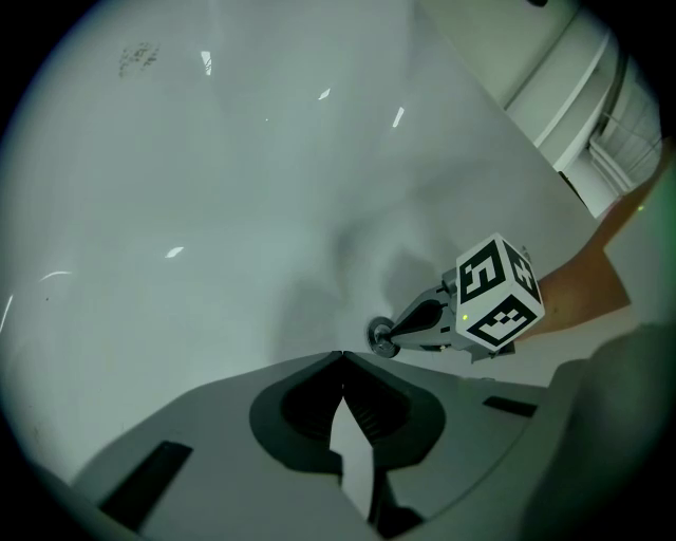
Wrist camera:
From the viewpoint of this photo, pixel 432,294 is 20.9 cm away.
